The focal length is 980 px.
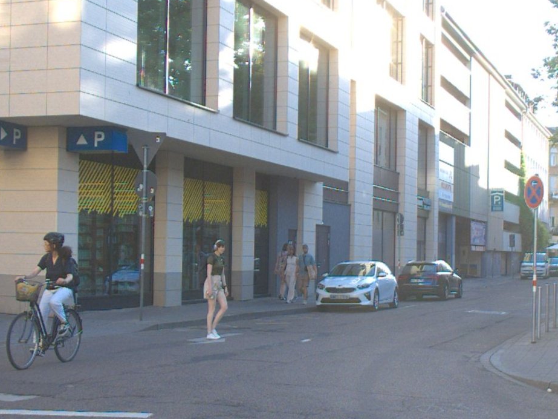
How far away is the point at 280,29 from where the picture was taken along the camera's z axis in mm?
29386

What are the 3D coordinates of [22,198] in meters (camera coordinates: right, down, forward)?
(-5.41, -0.22, 20.91)

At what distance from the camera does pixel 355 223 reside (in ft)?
130

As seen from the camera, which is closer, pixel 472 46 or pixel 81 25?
pixel 81 25

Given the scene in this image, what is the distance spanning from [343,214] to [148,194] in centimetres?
1887

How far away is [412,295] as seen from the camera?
123ft

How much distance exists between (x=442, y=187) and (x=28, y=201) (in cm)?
3863

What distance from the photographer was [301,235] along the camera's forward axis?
1346 inches

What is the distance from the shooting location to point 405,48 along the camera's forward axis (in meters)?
47.8

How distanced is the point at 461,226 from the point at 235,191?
44.6m

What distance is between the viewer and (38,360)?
12739 mm

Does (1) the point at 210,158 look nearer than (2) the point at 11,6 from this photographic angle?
No

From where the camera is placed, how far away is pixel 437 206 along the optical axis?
54.0 m

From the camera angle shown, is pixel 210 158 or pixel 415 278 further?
pixel 415 278

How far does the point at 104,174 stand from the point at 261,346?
25.9ft

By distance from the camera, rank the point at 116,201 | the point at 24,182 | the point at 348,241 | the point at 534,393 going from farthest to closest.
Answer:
the point at 348,241 → the point at 116,201 → the point at 24,182 → the point at 534,393

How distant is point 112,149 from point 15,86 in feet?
7.49

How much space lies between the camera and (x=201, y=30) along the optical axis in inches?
983

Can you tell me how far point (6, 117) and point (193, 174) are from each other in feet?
27.3

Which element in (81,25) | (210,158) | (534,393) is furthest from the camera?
(210,158)

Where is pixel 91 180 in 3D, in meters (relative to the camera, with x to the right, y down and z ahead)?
(-4.23, -0.61, 22.33)

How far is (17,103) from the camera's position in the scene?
19.4 metres

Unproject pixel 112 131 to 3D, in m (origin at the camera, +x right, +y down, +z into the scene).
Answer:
(-3.44, -1.53, 20.49)
